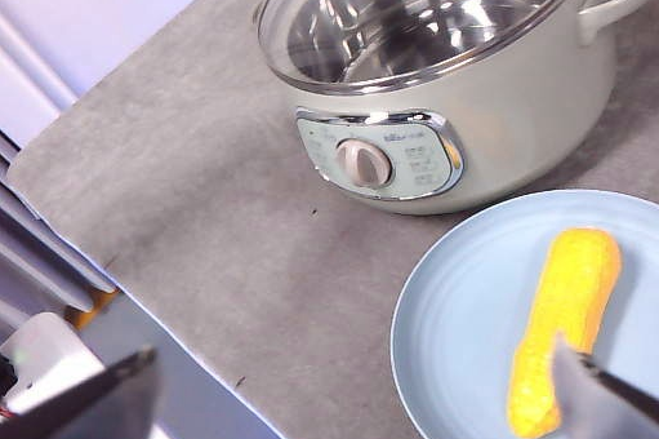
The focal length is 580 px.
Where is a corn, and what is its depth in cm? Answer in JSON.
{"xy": [583, 264], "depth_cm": 33.1}
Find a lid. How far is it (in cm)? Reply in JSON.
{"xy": [368, 16], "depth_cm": 48.8}
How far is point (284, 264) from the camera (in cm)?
47.4
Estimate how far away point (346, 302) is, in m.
0.428
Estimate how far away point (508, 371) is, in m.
0.348
